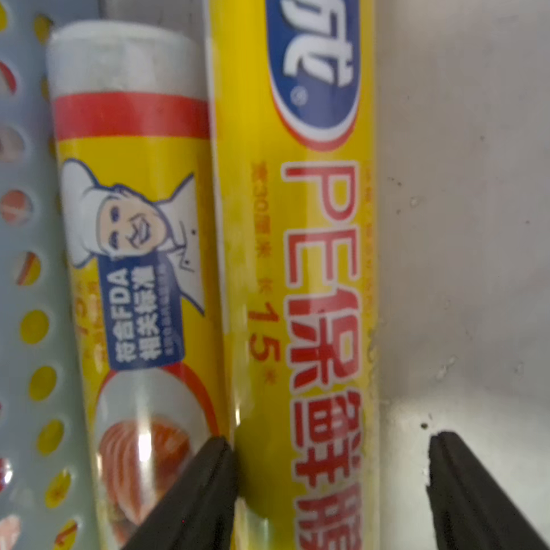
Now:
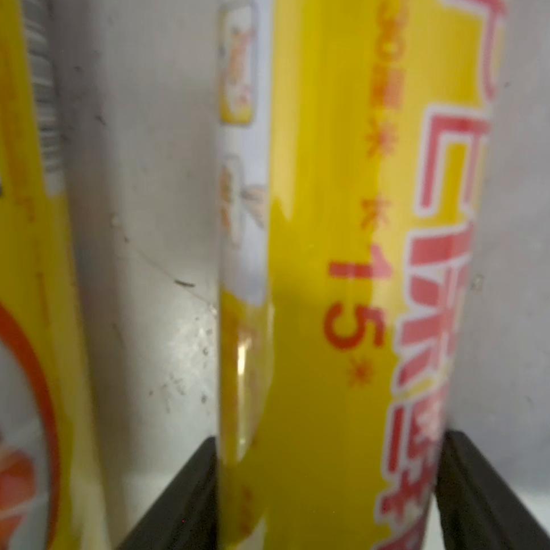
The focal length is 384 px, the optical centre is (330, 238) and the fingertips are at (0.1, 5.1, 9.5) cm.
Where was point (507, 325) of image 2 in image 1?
[549, 404]
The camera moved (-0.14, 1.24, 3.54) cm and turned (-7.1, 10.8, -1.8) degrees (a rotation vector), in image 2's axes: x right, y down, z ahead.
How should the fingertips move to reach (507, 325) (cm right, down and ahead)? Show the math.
In image 1: (549, 404)
Lens distortion: small
Corrected for the turn = (549, 404) rotated by (7.1, -10.8, 1.8) degrees = (451, 344)
Parallax in x = 451 - 507 = -56 px
Pixels from centre = 451 - 330 = 121 px
Depth = (focal length × move right - pixels from centre × move ahead) / parallax = (384 × (-0.14) - 121 × 3.54) / (-56) = (-53.76 - 428.34) / (-56) = -482.1 / (-56) = 8.6 cm
Right of the camera ≈ 4.0 cm
Down from the camera ≈ 1.8 cm
From the fingertips = (right, down, depth) - fingertips = (4.0, 1.8, 8.6) - (0.1, 5.1, 9.5) = (3.9, -3.3, -0.9) cm
Between the fingers? no
